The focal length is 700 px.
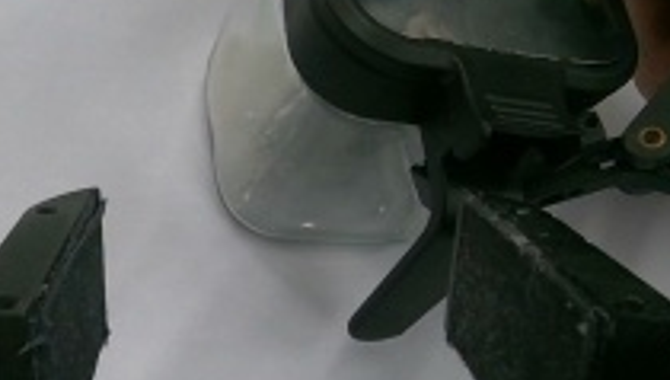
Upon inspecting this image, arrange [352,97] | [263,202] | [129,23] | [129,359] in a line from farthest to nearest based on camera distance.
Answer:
[129,23]
[263,202]
[129,359]
[352,97]

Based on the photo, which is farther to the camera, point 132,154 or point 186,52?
point 186,52

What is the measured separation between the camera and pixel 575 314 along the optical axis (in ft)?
0.252

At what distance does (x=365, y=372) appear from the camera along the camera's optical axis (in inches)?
7.80

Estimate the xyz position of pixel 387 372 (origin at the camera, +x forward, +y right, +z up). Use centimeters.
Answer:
(20.1, 1.4, -5.2)

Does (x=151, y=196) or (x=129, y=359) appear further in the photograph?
(x=151, y=196)

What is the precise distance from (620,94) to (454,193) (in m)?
0.190

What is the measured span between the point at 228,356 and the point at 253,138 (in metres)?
0.059

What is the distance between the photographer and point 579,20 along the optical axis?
0.530ft

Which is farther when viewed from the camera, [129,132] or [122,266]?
[129,132]

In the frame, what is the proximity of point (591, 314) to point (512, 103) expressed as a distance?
0.062 meters

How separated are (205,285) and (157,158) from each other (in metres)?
0.042

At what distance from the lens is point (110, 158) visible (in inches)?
7.74

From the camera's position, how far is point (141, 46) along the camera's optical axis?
0.723 ft

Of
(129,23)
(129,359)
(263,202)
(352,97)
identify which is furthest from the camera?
(129,23)

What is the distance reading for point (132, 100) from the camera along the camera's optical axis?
0.209 m

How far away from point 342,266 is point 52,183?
8.9cm

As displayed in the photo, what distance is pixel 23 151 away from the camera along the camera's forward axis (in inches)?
7.34

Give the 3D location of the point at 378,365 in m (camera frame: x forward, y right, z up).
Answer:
(0.201, 0.012, -0.050)

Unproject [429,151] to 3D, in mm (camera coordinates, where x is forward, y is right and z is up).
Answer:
(146, 18, 8)

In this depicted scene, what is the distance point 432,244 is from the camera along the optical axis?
147 millimetres

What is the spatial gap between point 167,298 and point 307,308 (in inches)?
1.62

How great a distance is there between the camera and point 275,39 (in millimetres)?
172
